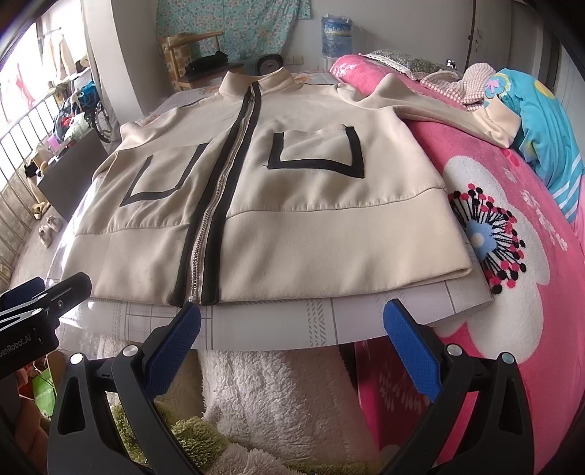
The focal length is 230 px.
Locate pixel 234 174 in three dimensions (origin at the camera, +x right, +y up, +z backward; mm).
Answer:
(-70, 85, -270)

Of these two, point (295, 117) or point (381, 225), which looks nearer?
point (381, 225)

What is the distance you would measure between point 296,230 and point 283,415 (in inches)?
6.46

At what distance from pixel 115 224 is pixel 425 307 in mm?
360

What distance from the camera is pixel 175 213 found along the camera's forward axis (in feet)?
0.763

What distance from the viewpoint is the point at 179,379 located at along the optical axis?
15.5 cm

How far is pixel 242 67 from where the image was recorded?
1.152 m

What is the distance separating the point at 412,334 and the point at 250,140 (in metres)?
0.328

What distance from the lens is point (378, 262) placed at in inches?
7.04

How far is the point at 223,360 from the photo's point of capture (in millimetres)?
164

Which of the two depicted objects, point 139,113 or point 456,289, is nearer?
point 456,289

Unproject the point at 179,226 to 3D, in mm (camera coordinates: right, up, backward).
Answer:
(-116, 16, -217)

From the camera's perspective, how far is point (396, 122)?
0.866 feet

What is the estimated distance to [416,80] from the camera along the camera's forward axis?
0.488m

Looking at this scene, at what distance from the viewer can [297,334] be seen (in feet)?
0.530

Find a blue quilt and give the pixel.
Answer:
(541, 121)

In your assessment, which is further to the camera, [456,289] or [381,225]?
[381,225]

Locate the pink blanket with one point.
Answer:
(512, 219)

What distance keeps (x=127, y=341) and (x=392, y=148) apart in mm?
378
